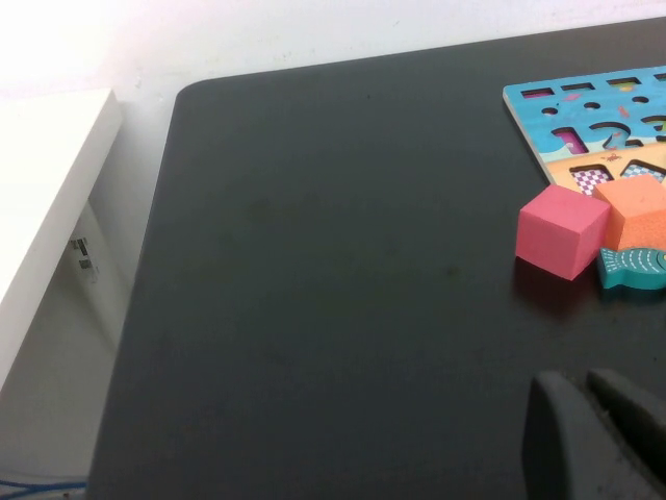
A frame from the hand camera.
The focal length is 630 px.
depth from camera for the white shelf at (53, 188)
In cm, please. Reply in plain English. The white shelf at (53, 188) lies at roughly 50 cm from the camera.
Work out how far the pink cube at (562, 231) is from the camera's viewpoint. In cm, please. Reply in plain English. The camera depth at the pink cube at (562, 231) is 35 cm.
Tell me the distance from the viewpoint to the surface at (134, 472). In cm, please. Reply in plain English. The camera is separated from the surface at (134, 472) by 30 cm.
